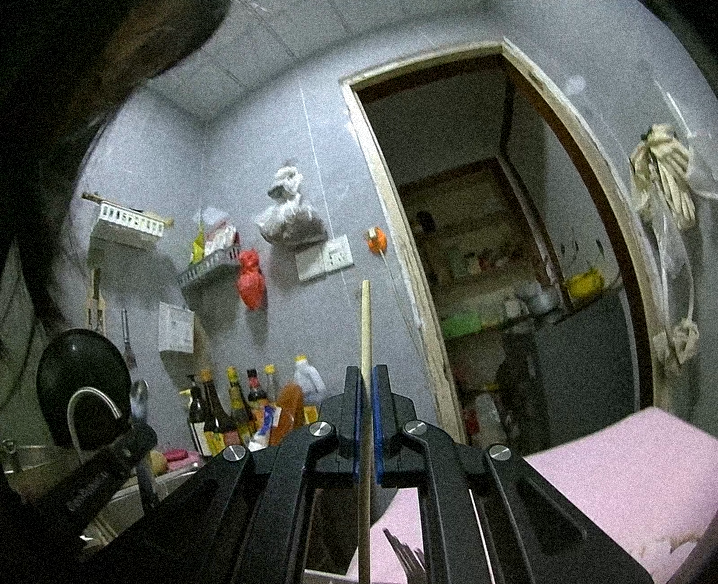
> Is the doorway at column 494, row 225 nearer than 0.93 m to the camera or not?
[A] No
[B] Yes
[A]
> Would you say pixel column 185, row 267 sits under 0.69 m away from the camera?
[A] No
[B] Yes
[A]
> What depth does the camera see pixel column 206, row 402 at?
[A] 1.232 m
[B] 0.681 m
[B]
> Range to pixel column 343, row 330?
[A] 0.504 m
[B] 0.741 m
[B]
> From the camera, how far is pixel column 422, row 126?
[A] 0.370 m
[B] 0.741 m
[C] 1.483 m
[C]
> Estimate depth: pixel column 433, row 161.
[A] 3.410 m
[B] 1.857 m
[B]
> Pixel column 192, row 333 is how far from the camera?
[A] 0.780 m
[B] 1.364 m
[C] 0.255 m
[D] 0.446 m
[A]
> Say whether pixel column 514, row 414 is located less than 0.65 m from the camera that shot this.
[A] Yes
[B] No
[B]
